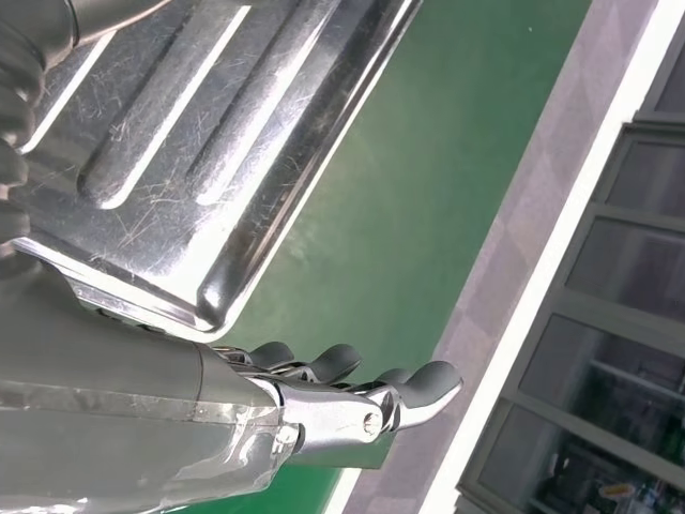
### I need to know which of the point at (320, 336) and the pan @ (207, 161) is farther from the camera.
The point at (320, 336) is the farther one.

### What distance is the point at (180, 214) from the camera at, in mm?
246 millimetres.

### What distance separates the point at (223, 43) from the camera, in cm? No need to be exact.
About 24 centimetres from the camera.

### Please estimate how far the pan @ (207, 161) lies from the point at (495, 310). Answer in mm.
About 2324 millimetres.

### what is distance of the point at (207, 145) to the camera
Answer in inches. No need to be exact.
Around 10 inches.

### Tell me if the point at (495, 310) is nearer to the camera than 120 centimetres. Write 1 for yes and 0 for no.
0

